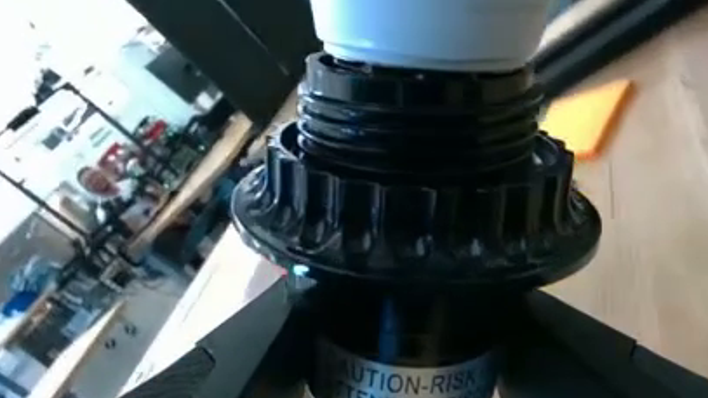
> How far is the spot at (x=93, y=219) from me, looking through this camera, in m? Leave out the unit.
3.86
> Give me the depth of the spot at (x=404, y=329). Measure in m. Leave out the unit.
0.08
> how far away is the spot at (x=228, y=32) from the camera in this shot
Measure in m. Leave out the unit.
2.65
> distance from camera to the spot at (x=9, y=150), in m? Leave out the unit.
4.12
> Give me the depth of the spot at (x=166, y=115). Measure in m. Leave out the unit.
4.65
> Work out which of the spot at (x=427, y=268) and the spot at (x=14, y=164) is closer to the camera.
spot at (x=427, y=268)
